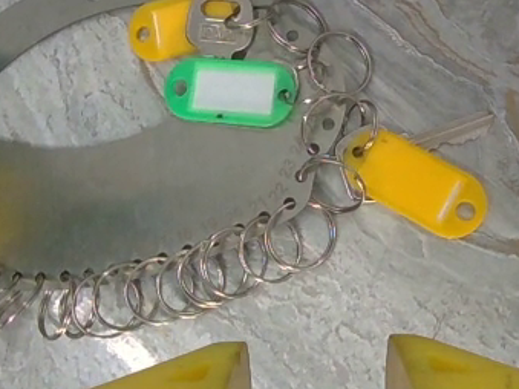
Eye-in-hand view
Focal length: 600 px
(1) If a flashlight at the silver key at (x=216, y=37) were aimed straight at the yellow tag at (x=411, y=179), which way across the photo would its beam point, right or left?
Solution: right
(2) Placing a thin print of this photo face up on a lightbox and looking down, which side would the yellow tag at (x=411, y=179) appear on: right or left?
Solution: right
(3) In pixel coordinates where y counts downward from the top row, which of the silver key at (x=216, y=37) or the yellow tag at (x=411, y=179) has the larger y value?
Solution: the yellow tag
